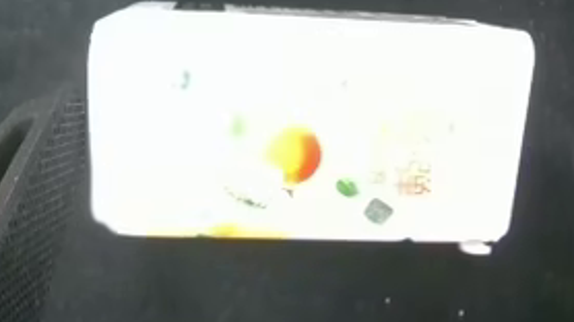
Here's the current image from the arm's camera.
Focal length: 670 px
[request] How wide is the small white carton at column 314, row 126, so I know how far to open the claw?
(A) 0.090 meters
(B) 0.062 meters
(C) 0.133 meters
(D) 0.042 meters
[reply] (D)
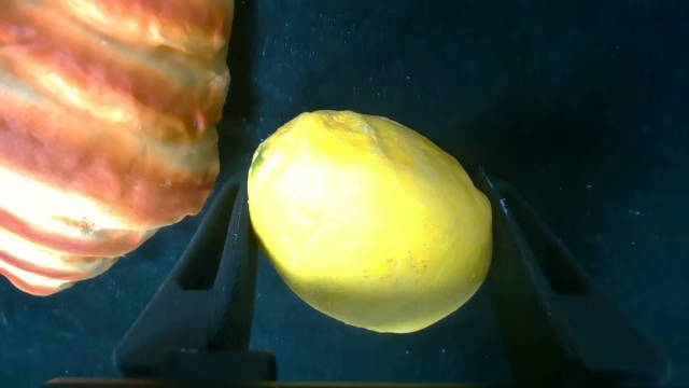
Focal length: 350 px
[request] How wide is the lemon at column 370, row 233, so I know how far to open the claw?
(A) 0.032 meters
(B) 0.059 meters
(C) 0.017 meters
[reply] (B)
